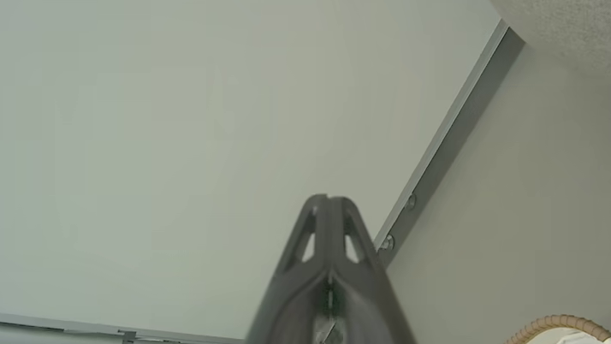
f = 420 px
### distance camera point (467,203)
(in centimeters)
Approx. 71.2 centimeters.

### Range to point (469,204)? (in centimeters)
Approx. 70.8 centimeters.

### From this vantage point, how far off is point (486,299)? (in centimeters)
Approx. 62.5 centimeters.

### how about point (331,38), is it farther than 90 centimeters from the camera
No.

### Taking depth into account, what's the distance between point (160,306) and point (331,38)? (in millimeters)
Approx. 600 millimeters.

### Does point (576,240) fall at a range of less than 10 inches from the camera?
No.

